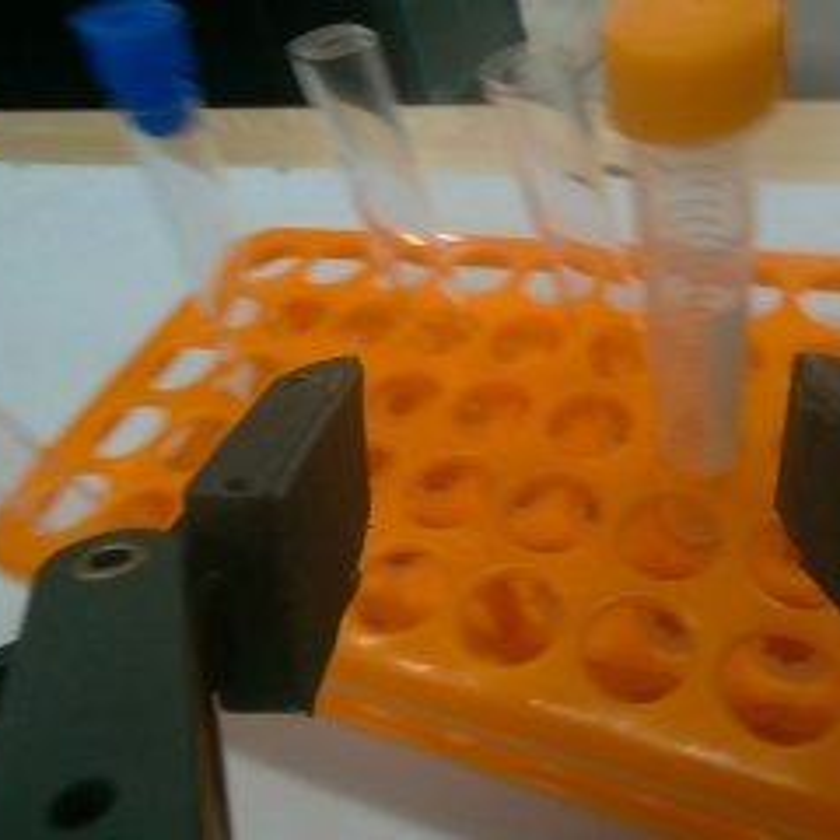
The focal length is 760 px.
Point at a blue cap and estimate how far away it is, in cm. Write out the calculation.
Pixel: (141, 43)
Edge pixels: (99, 78), (190, 55)
Apparent span = sqrt((190 - 99)^2 + (78 - 55)^2) = 94 px
True span: about 1.6 cm
Depth = focal length * true span / apparent span = 760 * 1.6 / 94 = 12.9 cm
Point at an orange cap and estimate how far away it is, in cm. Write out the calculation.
Pixel: (694, 50)
Edge pixels: (607, 71), (782, 71)
Apparent span = 782 - 607 = 175 px
True span: about 2.0 cm
Depth = focal length * true span / apparent span = 760 * 2.0 / 175 = 8.7 cm
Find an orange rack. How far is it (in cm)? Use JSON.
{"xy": [600, 645], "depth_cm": 12.4}
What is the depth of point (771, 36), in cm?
8.4
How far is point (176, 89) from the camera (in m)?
0.14
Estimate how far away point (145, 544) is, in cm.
7.2
